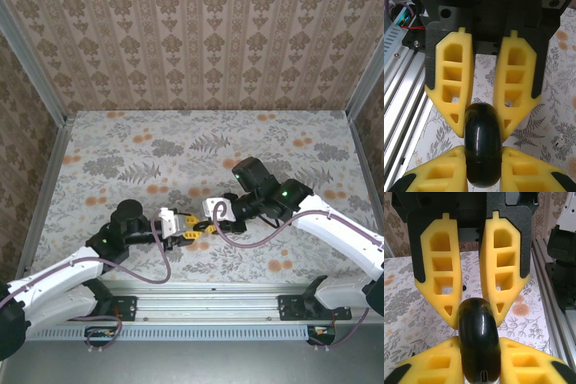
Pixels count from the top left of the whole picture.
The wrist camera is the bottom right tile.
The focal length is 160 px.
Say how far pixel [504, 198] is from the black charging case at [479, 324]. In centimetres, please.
6.7 cm

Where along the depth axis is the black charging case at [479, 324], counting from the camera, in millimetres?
72 mm

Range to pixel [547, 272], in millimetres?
471 mm

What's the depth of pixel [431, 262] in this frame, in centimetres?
8.5 cm

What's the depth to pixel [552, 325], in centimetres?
33.6 cm

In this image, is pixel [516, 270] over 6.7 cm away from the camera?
Yep

